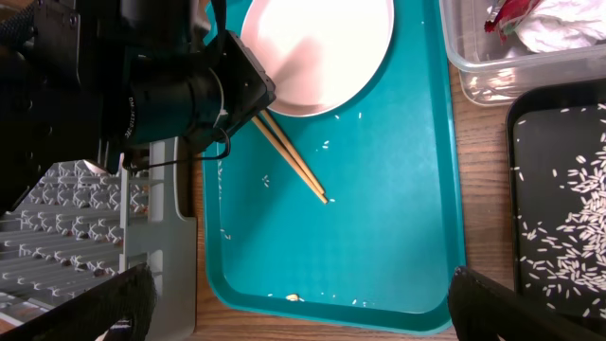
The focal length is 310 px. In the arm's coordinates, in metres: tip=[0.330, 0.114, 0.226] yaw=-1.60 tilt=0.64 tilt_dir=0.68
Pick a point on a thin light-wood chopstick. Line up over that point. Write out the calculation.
Thin light-wood chopstick: at (272, 122)
Where the gripper would land: (404, 214)
Gap right in the picture ≈ -0.153 m
Gap up in the picture ≈ 0.103 m
Picture right, in the arm's axes = (cos(yaw), sin(yaw)) = (cos(-1.60), sin(-1.60)) = (-0.029, -1.000)
Picture up, in the arm's axes = (-sin(yaw), cos(yaw)) = (1.000, -0.029)
Move = gap right × picture right + gap up × picture up = -0.153 × (-0.029, -1.000) + 0.103 × (1.000, -0.029) = (0.107, 0.150) m
Target = tip + move = (0.330, 0.114) + (0.107, 0.150) = (0.437, 0.264) m
Distance to move = √(0.107² + 0.150²) = 0.184 m
Lined up before moving (within 0.02 m)? 0.184 ≥ 0.02, so no
